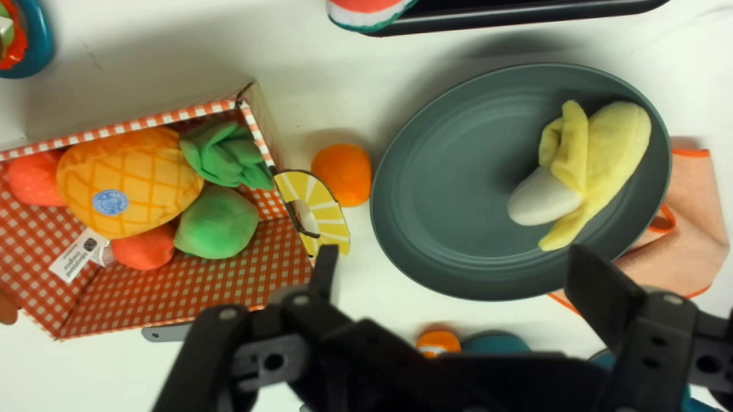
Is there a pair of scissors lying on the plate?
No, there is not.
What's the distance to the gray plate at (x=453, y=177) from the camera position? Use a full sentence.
The photo places the gray plate at (x=453, y=177) at a depth of 39.0 centimeters.
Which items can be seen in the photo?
The photo shows a checkered box of plush fruit including a pineapple, a gray plate holding a peeled plush banana, a small orange fruit, and an orange cloth.
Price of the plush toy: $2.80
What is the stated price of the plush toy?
The stated price of the plush toy is $2.80.
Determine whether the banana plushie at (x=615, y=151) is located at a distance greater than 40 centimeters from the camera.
nope
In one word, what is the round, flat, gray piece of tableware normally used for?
Serving
